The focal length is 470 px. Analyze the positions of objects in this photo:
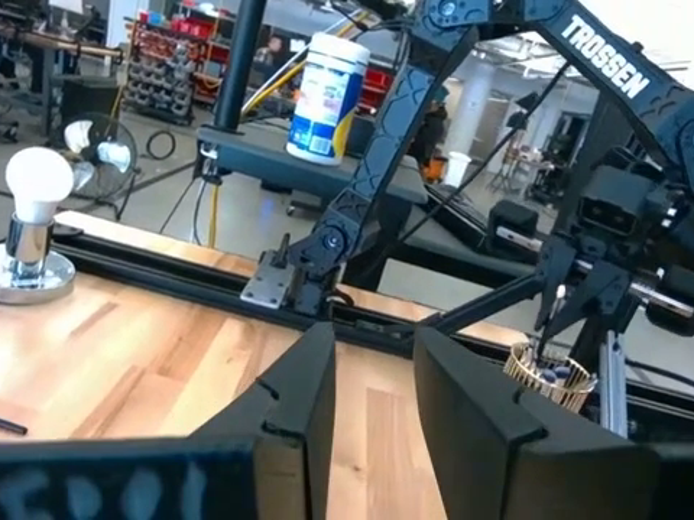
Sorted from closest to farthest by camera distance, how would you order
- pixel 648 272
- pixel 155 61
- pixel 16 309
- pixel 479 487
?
pixel 479 487
pixel 648 272
pixel 16 309
pixel 155 61

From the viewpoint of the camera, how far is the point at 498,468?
65mm

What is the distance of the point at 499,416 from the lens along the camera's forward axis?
66 mm

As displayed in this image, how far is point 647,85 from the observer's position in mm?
416

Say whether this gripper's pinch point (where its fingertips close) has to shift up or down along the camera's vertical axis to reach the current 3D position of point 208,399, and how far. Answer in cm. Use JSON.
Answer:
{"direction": "down", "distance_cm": 10.8}

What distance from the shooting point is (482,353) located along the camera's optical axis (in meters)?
0.620

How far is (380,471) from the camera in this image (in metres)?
0.401

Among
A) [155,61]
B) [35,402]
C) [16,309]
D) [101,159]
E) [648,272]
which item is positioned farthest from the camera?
[155,61]

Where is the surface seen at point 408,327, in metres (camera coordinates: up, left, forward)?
(-0.087, -0.079, 0.606)

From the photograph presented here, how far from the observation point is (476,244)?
909mm

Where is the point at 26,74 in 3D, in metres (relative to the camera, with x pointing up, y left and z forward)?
(1.567, 2.702, 3.870)

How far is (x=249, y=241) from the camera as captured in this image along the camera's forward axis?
2.853m

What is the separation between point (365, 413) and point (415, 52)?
1.206 feet

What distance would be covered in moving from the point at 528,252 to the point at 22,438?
1.469 ft

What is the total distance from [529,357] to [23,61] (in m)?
4.653

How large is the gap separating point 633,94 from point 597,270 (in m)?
0.168

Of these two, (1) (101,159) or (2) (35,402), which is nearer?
(2) (35,402)

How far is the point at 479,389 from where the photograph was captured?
0.074 metres

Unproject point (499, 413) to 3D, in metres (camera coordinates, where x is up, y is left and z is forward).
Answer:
(-0.022, -0.022, 0.067)

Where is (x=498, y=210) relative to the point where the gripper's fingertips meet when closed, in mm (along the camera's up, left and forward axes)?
(67, -133, 331)

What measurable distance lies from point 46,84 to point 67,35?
0.542 meters

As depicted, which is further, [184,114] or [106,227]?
[184,114]

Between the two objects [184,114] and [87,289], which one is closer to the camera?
[87,289]

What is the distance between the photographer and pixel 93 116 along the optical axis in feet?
9.517

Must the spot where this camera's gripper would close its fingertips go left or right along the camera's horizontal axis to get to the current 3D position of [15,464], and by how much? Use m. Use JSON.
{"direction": "left", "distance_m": 0.033}

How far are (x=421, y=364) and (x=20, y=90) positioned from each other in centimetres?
482.0

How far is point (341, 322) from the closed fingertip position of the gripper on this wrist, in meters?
0.490
